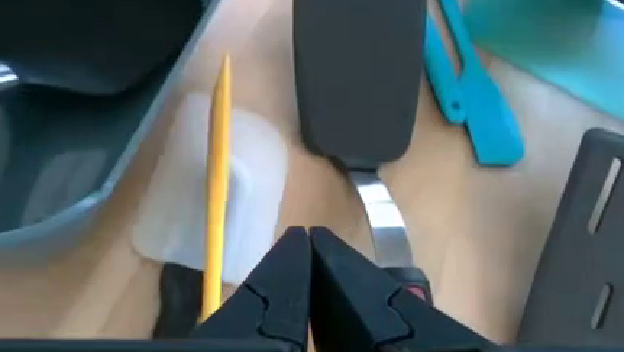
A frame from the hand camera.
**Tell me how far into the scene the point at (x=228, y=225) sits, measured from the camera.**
20.6 cm

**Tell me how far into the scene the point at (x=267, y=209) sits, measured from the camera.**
21.7 cm

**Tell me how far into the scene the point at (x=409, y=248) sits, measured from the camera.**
22.4 cm

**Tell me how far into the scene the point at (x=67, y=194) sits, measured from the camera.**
18.5 cm

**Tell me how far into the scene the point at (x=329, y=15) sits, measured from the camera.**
24.0 cm

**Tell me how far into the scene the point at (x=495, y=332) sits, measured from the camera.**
23.9 cm

